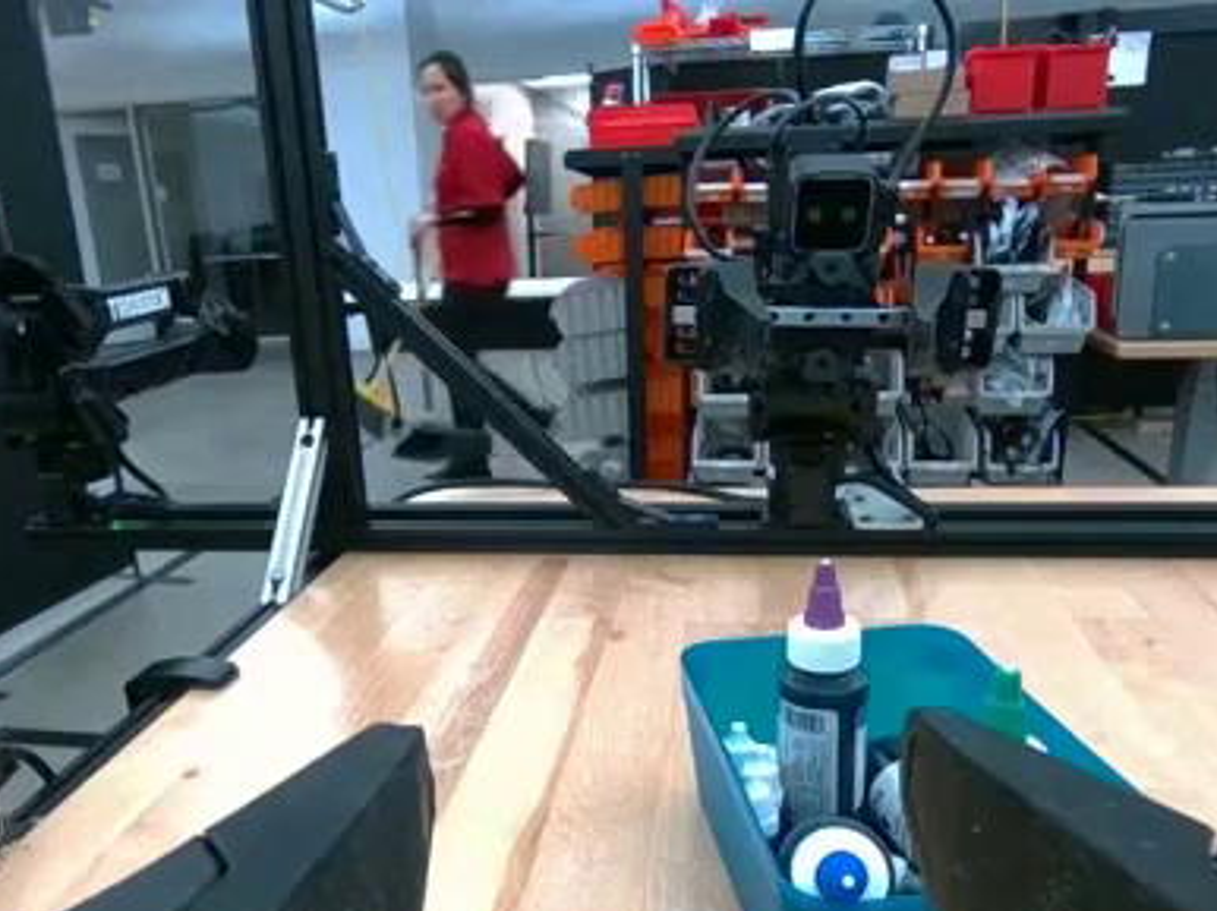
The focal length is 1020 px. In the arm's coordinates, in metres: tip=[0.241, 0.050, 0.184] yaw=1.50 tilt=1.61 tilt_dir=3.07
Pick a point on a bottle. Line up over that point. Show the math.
Bottle: pixel (824, 682)
Going straight down, the gripper lands: below the picture
Gap right in the picture ≈ 0.066 m
Gap up in the picture ≈ 0.210 m
Picture right, in the arm's axes = (cos(yaw), sin(yaw)) = (cos(1.50), sin(1.50)) = (0.071, 0.997)
Picture up, in the arm's axes = (-sin(yaw), cos(yaw)) = (-0.997, 0.071)
Move = gap right * picture right + gap up * picture up = 0.066 * (0.071, 0.997) + 0.210 * (-0.997, 0.071) = (-0.205, 0.081) m
Target = tip + move = (0.241, 0.050) + (-0.205, 0.081) = (0.036, 0.131) m
Length of the move = sqrt((-0.205)^2 + 0.081^2) = 0.220 m
Lined up to begin with (within 0.02 m)? 0.220 >= 0.02, so no
